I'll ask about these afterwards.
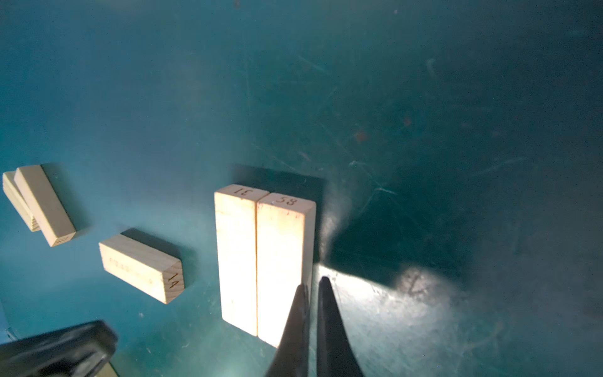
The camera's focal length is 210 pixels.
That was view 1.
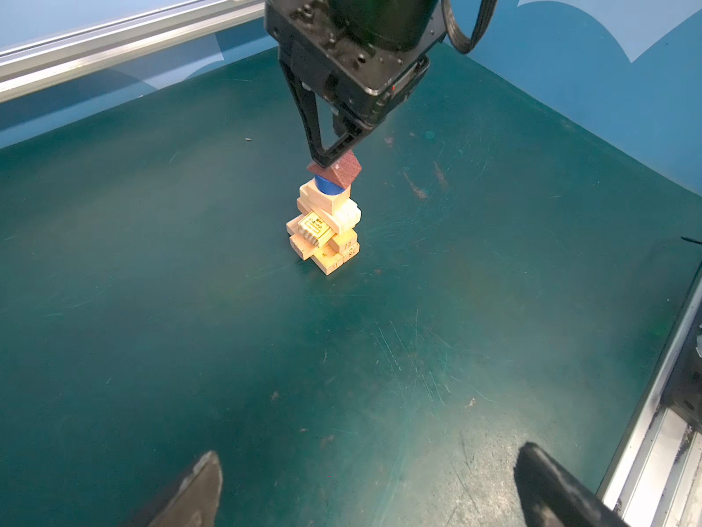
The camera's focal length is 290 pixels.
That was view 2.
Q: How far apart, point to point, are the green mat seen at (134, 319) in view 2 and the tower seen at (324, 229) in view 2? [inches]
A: 8.0
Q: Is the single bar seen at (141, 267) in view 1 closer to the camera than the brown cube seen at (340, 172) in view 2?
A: Yes.
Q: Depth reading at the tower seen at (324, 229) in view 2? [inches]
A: 11.6
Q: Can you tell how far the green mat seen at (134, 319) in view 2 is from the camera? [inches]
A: 11.7
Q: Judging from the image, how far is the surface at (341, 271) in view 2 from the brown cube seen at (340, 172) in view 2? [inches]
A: 4.6
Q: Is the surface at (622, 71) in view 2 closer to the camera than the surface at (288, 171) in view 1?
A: No.
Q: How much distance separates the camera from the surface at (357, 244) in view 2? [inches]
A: 13.5
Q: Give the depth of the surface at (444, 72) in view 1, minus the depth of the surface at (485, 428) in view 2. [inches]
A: -7.5
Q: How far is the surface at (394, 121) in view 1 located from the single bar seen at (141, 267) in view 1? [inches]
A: 7.2
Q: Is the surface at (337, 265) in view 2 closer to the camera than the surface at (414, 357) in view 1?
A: No.
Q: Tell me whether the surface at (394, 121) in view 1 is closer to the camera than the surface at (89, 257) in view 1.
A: Yes.
